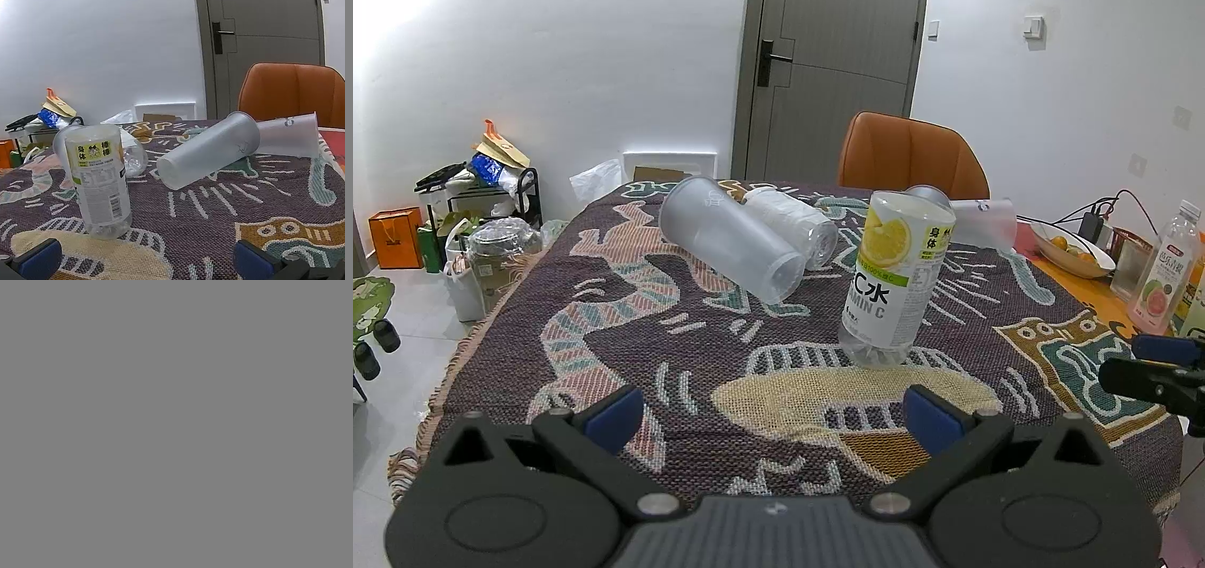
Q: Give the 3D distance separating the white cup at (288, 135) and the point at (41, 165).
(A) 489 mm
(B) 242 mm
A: (A)
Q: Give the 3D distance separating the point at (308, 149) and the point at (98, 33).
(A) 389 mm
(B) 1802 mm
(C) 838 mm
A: (B)
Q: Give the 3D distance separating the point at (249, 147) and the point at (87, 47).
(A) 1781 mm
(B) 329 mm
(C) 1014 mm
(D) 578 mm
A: (A)
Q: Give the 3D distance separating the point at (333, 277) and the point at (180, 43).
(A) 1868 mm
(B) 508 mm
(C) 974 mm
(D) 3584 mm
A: (A)
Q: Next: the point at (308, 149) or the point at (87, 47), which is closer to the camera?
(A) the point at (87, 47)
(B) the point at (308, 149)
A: (B)
